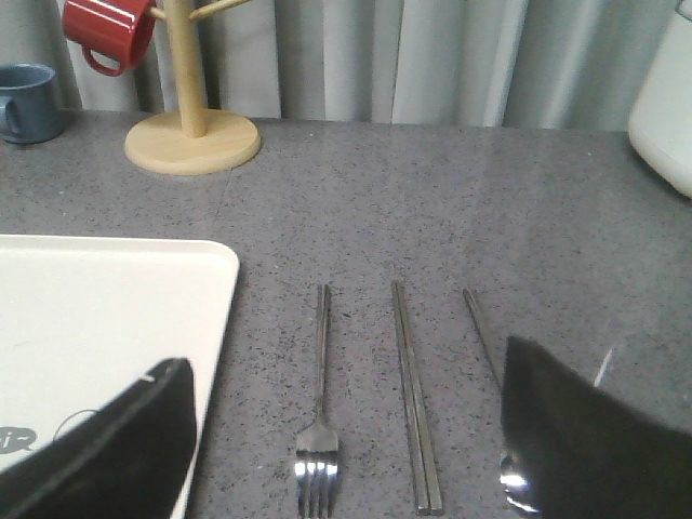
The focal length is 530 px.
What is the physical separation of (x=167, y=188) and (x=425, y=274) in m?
0.27

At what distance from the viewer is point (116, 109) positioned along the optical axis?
2.214 feet

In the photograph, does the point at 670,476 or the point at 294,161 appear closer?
the point at 670,476

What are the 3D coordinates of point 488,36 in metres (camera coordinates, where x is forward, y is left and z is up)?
(0.629, -0.171, 0.247)

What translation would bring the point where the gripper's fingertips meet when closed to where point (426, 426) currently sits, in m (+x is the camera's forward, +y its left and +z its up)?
(0.208, -0.048, -0.077)

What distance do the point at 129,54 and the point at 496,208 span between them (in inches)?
15.33

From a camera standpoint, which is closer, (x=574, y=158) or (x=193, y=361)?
(x=193, y=361)

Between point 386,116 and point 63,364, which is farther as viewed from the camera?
point 386,116

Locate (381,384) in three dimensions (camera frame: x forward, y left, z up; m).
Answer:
(0.354, -0.026, -0.091)

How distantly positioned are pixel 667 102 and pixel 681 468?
57.7 centimetres

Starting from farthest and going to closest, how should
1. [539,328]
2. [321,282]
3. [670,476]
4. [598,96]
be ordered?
[598,96] > [321,282] > [539,328] > [670,476]

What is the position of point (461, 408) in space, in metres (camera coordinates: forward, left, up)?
(0.342, -0.076, -0.103)

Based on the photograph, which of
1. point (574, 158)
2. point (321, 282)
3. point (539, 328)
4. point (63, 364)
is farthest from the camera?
point (574, 158)

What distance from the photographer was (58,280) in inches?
16.44

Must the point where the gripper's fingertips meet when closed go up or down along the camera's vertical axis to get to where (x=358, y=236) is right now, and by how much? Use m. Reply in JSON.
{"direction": "up", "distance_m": 0.042}

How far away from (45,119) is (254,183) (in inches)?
9.89

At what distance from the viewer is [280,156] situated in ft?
1.97

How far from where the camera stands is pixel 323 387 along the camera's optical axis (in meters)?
0.35

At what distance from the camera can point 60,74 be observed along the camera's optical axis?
2.191 feet

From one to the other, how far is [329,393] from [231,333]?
0.09 metres

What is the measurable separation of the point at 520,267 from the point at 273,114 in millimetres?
376

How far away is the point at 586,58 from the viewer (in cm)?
64.4

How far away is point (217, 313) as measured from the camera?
396mm

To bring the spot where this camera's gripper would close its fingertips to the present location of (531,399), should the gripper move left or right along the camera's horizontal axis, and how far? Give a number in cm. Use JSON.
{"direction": "right", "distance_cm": 3.3}

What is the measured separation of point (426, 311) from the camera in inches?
16.13

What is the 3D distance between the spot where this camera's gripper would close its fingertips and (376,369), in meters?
0.25

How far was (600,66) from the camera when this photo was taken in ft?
2.18
